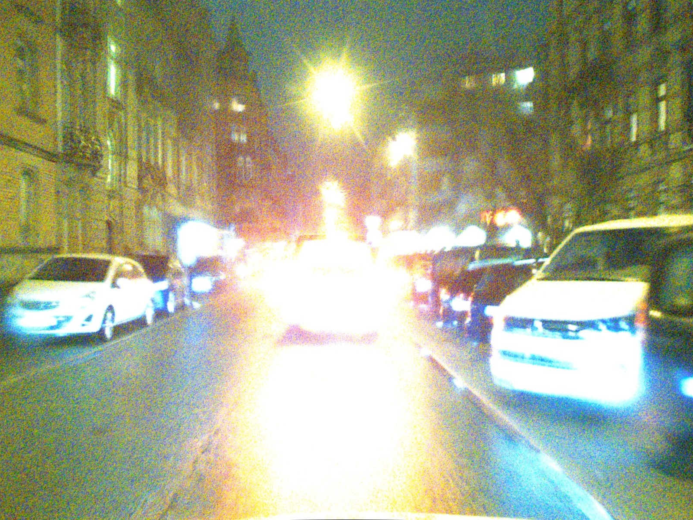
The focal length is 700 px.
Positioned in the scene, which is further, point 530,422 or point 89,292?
point 89,292

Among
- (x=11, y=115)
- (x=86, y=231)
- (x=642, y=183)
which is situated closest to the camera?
(x=11, y=115)

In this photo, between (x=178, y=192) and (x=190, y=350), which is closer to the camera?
(x=190, y=350)

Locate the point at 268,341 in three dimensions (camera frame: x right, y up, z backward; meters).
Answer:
(-1.42, -1.41, -12.71)

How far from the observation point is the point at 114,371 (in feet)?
29.6

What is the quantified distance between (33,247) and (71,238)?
2969 mm

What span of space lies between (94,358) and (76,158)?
11615mm

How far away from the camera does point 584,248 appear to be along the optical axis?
7544 millimetres

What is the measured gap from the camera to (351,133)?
122ft

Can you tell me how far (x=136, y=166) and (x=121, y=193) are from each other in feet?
5.14

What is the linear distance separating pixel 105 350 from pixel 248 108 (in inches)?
2504

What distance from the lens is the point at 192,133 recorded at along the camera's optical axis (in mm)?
38126

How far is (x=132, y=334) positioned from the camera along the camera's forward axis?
42.7 ft

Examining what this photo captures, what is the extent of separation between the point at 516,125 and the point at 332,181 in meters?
10.6

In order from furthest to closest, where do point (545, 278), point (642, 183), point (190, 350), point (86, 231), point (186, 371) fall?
1. point (642, 183)
2. point (86, 231)
3. point (190, 350)
4. point (186, 371)
5. point (545, 278)

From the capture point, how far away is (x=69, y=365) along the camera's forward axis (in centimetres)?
985

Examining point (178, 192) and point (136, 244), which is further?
point (178, 192)

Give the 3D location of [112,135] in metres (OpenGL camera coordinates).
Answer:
(-8.92, 4.52, -26.60)

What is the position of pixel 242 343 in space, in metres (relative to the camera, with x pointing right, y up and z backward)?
(-1.78, -1.36, -11.94)

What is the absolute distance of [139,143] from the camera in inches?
1181

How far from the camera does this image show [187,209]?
128 ft

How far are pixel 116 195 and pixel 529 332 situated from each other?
21627 millimetres

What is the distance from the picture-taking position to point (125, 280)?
13.0 metres
